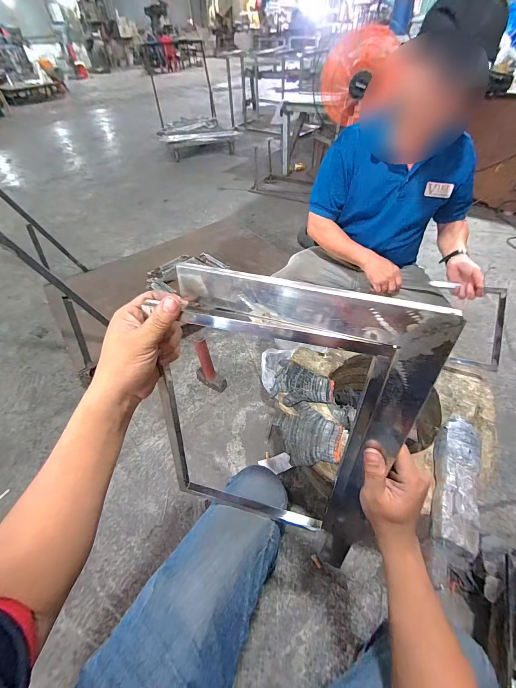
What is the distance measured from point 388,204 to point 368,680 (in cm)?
104.0

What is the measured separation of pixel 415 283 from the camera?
1.04 metres

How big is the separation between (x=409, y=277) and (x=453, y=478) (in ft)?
2.24

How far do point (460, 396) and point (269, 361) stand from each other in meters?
0.63

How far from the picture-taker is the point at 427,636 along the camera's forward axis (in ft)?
1.01

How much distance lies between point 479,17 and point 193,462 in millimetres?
1384

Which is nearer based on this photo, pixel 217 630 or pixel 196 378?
pixel 217 630

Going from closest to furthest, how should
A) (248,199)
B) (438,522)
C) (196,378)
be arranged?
(438,522)
(196,378)
(248,199)

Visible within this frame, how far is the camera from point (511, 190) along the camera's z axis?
208.7 cm

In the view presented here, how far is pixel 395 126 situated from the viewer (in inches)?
30.75

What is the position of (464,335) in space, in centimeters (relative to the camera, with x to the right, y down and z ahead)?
(103.4, -4.0, 146.5)

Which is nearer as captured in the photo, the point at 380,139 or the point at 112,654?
the point at 112,654

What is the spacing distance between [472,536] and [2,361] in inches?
76.04

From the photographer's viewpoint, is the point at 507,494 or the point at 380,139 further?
the point at 507,494

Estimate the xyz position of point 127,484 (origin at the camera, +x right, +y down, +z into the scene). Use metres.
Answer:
(-0.463, 0.498, 1.037)

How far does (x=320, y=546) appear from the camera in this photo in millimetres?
876

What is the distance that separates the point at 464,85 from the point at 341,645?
1404mm

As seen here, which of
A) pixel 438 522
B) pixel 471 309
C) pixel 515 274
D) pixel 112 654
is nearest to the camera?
pixel 112 654

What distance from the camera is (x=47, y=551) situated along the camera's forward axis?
276mm

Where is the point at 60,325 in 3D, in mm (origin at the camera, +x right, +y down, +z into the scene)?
(-1041, -96, 1537)

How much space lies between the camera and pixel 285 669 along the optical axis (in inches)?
28.30

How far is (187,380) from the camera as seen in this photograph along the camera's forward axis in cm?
133.0

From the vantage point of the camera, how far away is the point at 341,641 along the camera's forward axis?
2.451 feet
